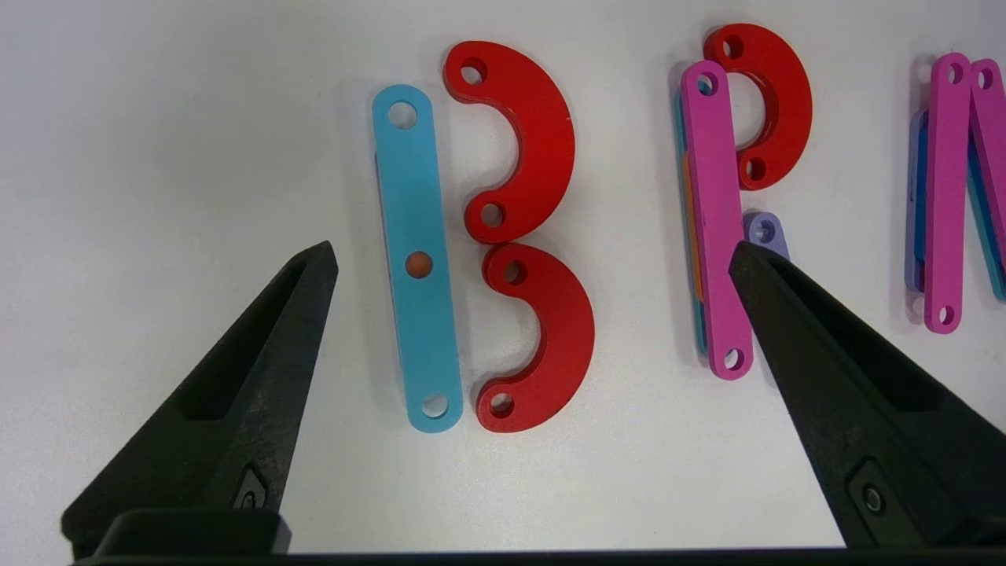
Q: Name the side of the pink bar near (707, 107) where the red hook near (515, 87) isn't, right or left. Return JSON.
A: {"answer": "right"}
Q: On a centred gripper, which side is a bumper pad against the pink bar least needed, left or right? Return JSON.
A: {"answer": "left"}
